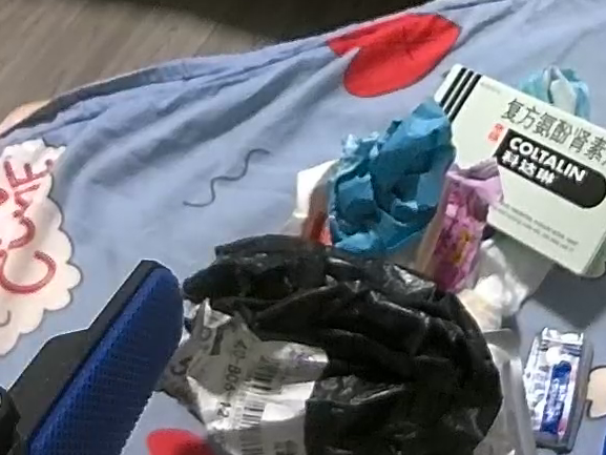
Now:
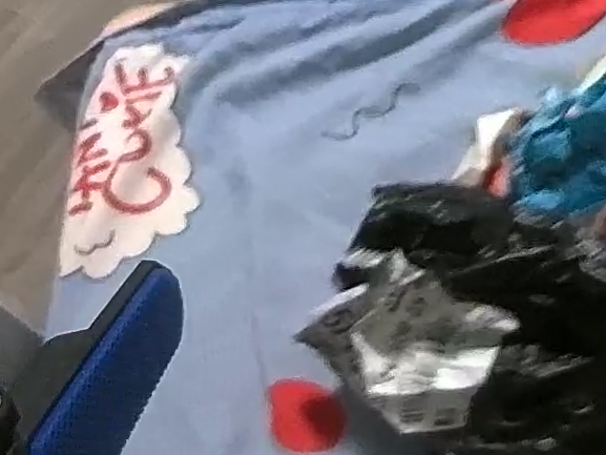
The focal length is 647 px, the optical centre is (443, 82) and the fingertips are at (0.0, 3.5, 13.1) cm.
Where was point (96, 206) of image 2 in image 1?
out of view
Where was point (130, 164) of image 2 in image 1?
[18, 250]
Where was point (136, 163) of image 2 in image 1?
[23, 248]
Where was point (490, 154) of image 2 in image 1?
[310, 205]
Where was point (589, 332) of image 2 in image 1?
[396, 360]
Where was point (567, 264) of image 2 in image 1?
[357, 297]
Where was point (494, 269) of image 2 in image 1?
[293, 308]
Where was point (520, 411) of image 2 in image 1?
[351, 439]
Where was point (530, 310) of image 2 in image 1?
[332, 344]
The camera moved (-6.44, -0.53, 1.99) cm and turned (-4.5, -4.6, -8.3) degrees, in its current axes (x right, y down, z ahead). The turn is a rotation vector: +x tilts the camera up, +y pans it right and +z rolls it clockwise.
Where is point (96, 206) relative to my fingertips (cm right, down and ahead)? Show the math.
In image 1: out of view, so can't triangulate
Depth: about 29.2 cm
Right of the camera: about -17.7 cm
Down from the camera: about 6.3 cm
Offset = (right, down, depth) - fingertips = (-17.7, 6.3, 29.2) - (0.0, 3.5, 13.1) = (-17.7, 2.8, 16.1) cm
Is that point where the fingertips would close? no
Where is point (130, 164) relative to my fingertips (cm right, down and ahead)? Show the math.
In image 1: (18, 250)
Lens distortion: too large to triangulate
Depth: about 30.8 cm
Right of the camera: about -16.3 cm
Down from the camera: about 4.3 cm
Offset = (right, down, depth) - fingertips = (-16.3, 4.3, 30.8) - (0.0, 3.5, 13.1) = (-16.3, 0.8, 17.7) cm
Is that point where the fingertips would close? no
